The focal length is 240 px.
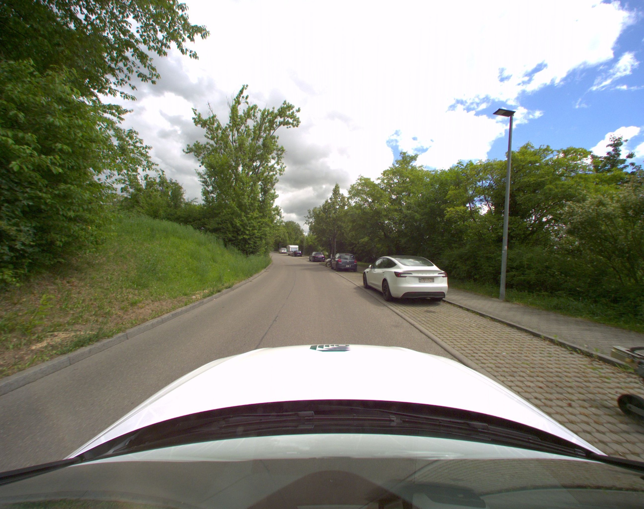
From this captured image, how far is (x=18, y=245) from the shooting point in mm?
3855

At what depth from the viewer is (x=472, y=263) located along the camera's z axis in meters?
10.4

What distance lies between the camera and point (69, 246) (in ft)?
17.8

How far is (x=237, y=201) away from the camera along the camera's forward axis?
24713mm

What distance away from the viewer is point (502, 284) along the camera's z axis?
9301 millimetres

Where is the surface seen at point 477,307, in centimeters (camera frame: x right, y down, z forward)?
(409, 145, 651)

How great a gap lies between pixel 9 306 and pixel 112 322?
1.39 metres

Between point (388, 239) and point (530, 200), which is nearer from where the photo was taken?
point (530, 200)

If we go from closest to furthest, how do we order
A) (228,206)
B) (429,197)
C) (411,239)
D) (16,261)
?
(16,261) → (429,197) → (411,239) → (228,206)

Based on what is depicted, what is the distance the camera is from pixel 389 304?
716 centimetres

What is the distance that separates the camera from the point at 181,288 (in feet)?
26.3

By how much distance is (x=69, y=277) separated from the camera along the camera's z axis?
5.42 metres

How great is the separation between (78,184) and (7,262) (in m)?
1.72

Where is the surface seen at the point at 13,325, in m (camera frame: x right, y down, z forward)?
(-4.51, 1.03, 3.47)

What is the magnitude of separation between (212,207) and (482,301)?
71.2 ft

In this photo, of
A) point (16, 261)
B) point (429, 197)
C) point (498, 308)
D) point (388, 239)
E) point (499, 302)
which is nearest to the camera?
point (16, 261)

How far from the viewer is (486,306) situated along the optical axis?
6583 mm

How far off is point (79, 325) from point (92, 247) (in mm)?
2301

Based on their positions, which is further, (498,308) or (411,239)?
(411,239)

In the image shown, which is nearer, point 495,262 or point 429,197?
point 495,262

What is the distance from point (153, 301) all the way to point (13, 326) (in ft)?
8.66

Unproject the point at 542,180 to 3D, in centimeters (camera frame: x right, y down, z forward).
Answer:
(715, -238, 798)

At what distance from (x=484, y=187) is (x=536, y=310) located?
707 cm
